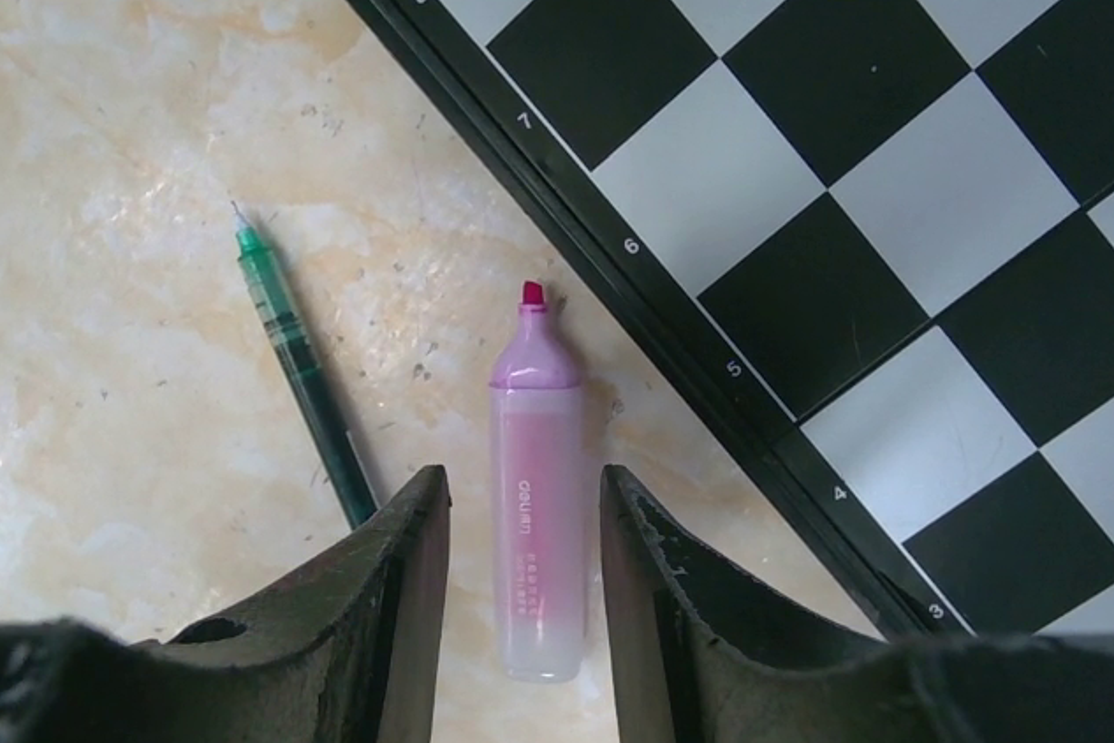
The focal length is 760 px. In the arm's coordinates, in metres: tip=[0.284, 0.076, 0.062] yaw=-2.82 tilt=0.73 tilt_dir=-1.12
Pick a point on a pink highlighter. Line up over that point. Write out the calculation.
Pink highlighter: at (537, 377)
Spot straight below the gripper: (546, 435)
Gap right in the image ~ -0.002 m
Gap up in the image ~ 0.014 m
Image right, in the arm's axes = (cos(yaw), sin(yaw)) = (cos(-2.82), sin(-2.82)) = (-0.949, -0.316)
Image up, in the arm's axes = (-sin(yaw), cos(yaw)) = (0.316, -0.949)
Move = gap right * image right + gap up * image up = -0.002 * (-0.949, -0.316) + 0.014 * (0.316, -0.949) = (0.006, -0.013) m
Goal = tip + move = (0.284, 0.076) + (0.006, -0.013) = (0.290, 0.063) m
Distance to move = sqrt(0.006**2 + (-0.013)**2) = 0.014 m
Lined up to begin with (within 0.02 m)? 0.014 < 0.02, so yes
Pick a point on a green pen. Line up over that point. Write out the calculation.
Green pen: at (257, 261)
Spot straight below the gripper: (546, 435)
Gap right in the image ~ -0.075 m
Gap up in the image ~ 0.042 m
Image right, in the arm's axes = (cos(yaw), sin(yaw)) = (cos(-2.82), sin(-2.82)) = (-0.949, -0.316)
Image up, in the arm's axes = (-sin(yaw), cos(yaw)) = (0.316, -0.949)
Move = gap right * image right + gap up * image up = -0.075 * (-0.949, -0.316) + 0.042 * (0.316, -0.949) = (0.084, -0.016) m
Goal = tip + move = (0.284, 0.076) + (0.084, -0.016) = (0.368, 0.060) m
Distance to move = sqrt(0.084**2 + (-0.016)**2) = 0.086 m
Lined up to begin with (within 0.02 m)? 0.086 >= 0.02, so no
